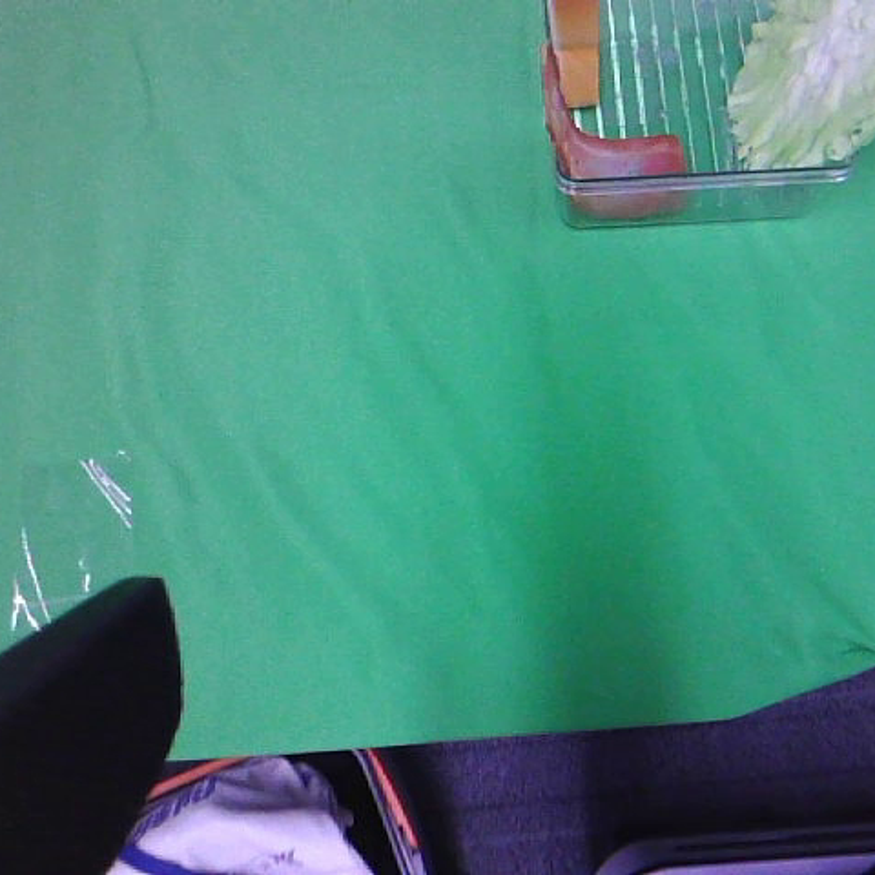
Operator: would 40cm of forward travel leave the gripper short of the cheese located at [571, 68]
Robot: Nope
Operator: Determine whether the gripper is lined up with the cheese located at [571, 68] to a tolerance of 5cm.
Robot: Nope
